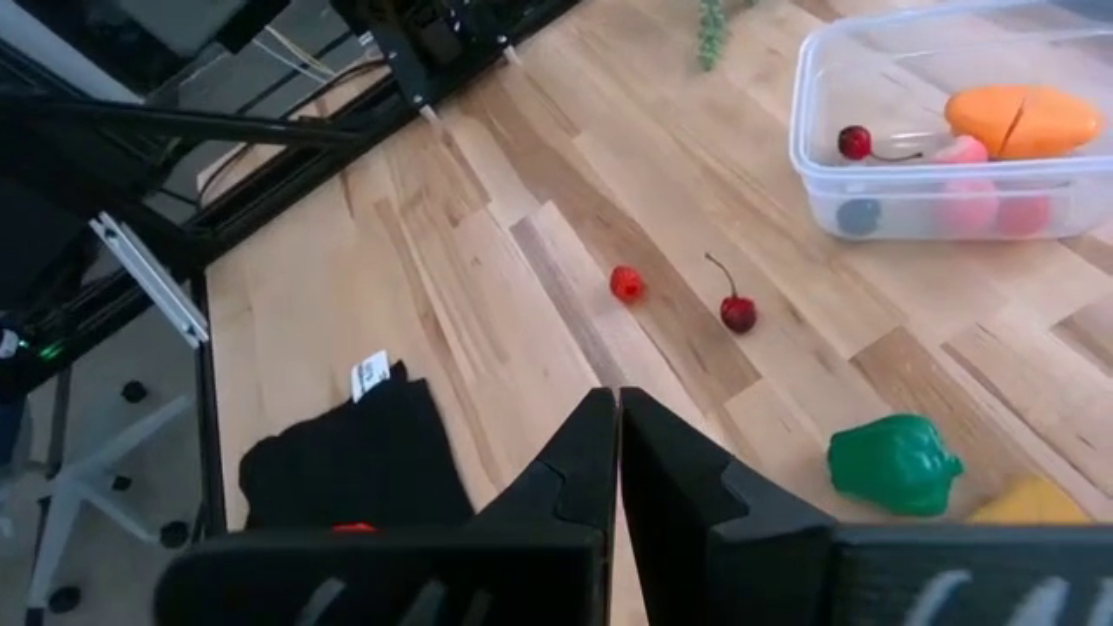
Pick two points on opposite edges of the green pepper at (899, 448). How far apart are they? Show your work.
Physical size ≈ 4.6 cm
Edge pixels: (878, 503), (913, 414)
Size in pixels = √((913 − 878)² + (503 − 414)²) = 96 px
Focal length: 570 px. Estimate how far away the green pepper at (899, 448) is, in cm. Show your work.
Distance from the camera = focal length × physical size / size in pixels = 570 × 4.6 / 96 = 27.3 cm
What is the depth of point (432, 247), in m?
0.505
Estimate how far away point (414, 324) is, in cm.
46.9
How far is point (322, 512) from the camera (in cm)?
39.2
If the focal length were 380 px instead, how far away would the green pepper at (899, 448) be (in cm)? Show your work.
Distance from the camera = focal length × physical size / size in pixels = 380 × 4.6 / 96 = 18.2 cm
